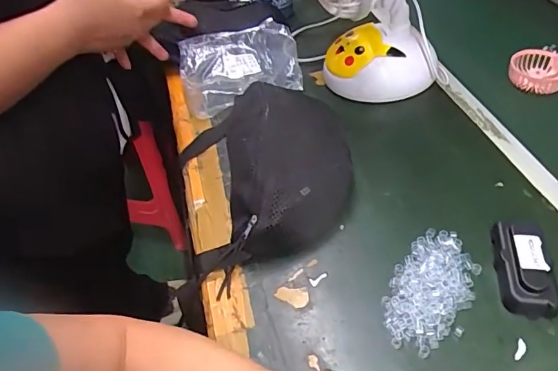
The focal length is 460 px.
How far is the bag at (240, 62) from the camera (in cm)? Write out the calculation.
Edges: (182, 83), (297, 53)
True size ≈ 18.5 cm
Size in pixels = sqrt((297 - 182)^2 + (83 - 53)^2) = 119 px
Depth = focal length * true size / size in pixels = 460 * 18.5 / 119 = 71.5 cm
